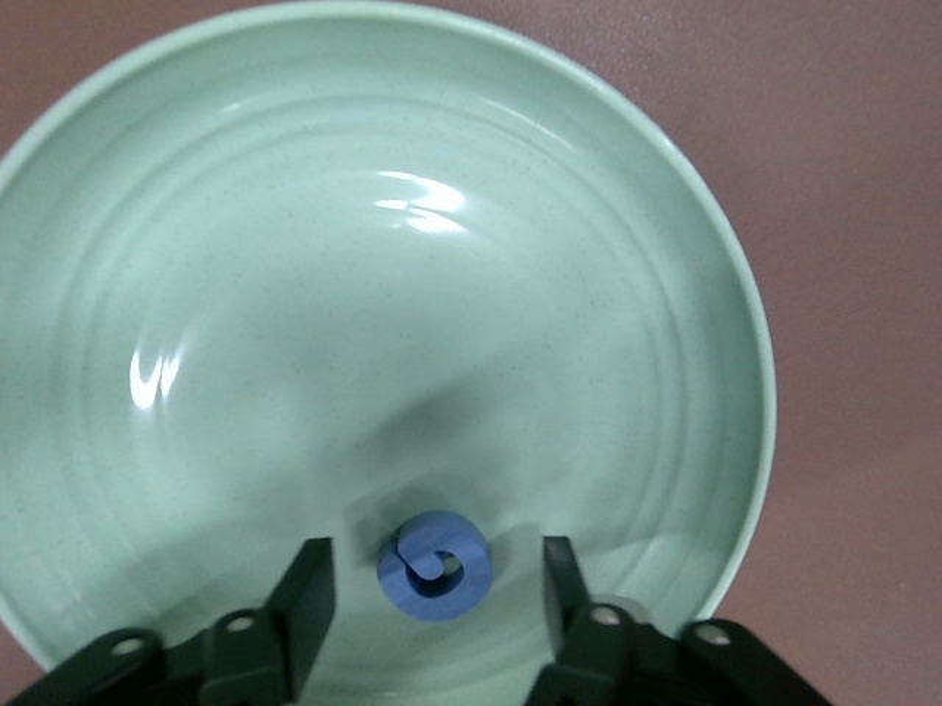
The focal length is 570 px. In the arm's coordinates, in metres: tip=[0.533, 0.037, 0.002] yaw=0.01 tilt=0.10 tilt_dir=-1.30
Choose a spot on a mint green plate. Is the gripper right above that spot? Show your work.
Mint green plate: pixel (355, 268)
Spot straight below the gripper: (436, 562)
Offset right in the picture: about -0.019 m
Offset up in the picture: about 0.084 m
Picture right, in the arm's axes = (cos(yaw), sin(yaw)) = (cos(0.01), sin(0.01)) = (1.000, 0.010)
Picture up, in the arm's axes = (-sin(yaw), cos(yaw)) = (-0.010, 1.000)
Move = offset right * picture right + offset up * picture up = -0.019 * (1.000, 0.010) + 0.084 * (-0.010, 1.000) = (-0.020, 0.084) m
Goal = tip + move = (0.533, 0.037) + (-0.020, 0.084) = (0.513, 0.121) m
Distance to move = sqrt((-0.020)^2 + 0.084^2) = 0.086 m
Lined up (within 0.02 m)? 0.086 >= 0.02, so no
